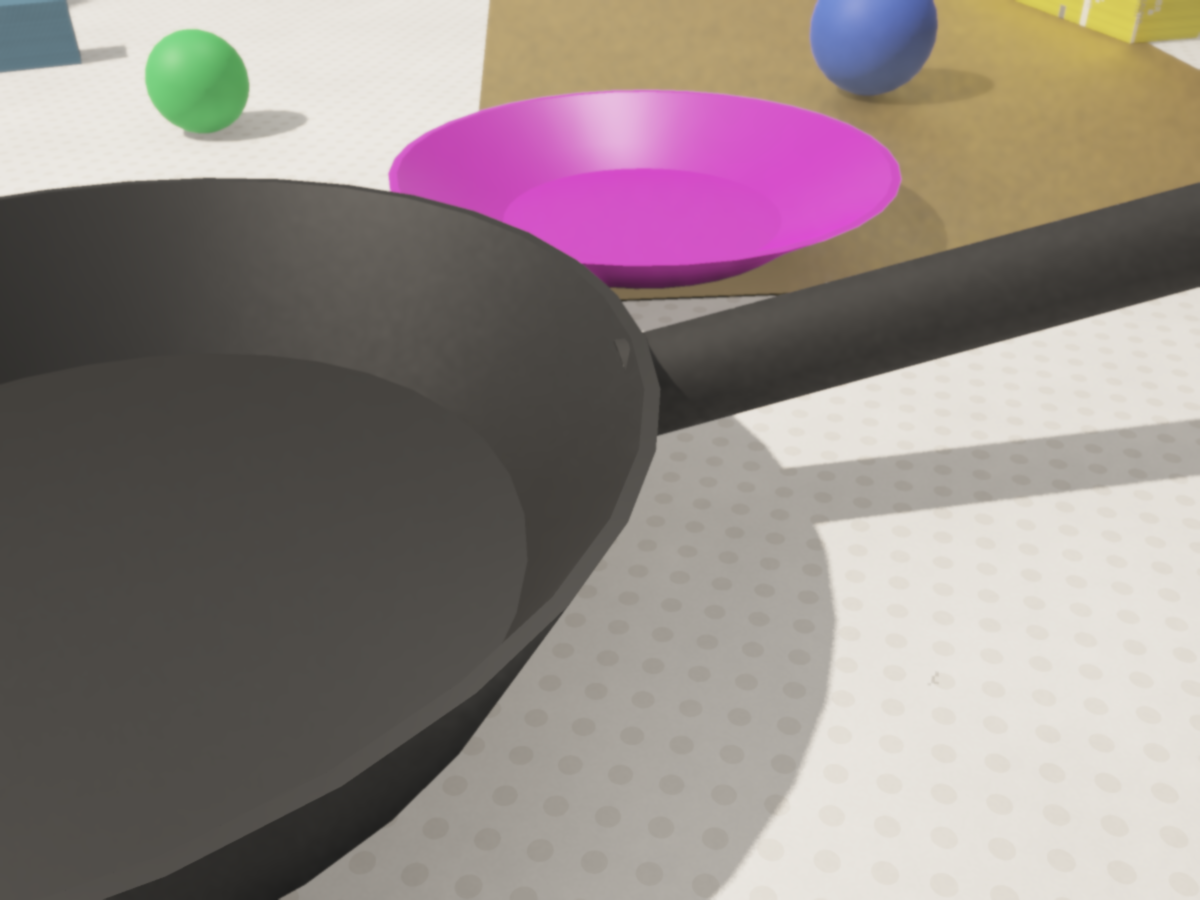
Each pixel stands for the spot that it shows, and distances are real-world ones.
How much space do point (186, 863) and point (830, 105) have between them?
1.506 feet

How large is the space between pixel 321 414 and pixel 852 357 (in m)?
0.134

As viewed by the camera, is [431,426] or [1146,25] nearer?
[431,426]

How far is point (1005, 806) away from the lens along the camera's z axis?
0.600ft

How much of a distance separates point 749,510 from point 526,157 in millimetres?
219

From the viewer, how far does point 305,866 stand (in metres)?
0.160

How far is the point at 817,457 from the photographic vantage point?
26.9 centimetres

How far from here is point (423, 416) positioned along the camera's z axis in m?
0.279

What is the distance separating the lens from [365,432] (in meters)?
0.273

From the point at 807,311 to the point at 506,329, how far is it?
79 millimetres

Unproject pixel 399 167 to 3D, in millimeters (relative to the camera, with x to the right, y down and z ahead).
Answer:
(-68, -95, 375)

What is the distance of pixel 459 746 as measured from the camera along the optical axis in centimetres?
18.2

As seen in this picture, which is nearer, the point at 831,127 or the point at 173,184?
the point at 173,184

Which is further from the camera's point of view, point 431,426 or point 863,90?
point 863,90

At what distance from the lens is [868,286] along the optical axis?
0.741ft

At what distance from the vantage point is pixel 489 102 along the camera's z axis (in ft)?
1.694

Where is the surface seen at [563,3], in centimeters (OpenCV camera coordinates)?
(-2.3, -27.9, 69.2)
